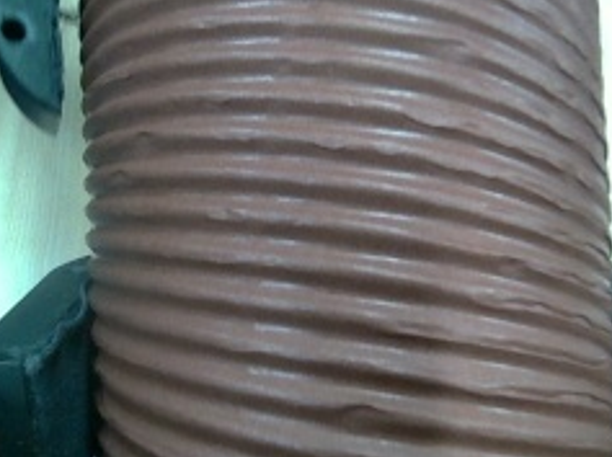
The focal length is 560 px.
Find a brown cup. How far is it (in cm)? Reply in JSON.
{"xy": [349, 256], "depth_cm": 5.7}
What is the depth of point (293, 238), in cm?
5.8
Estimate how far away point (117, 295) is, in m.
0.07
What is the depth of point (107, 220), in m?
0.07
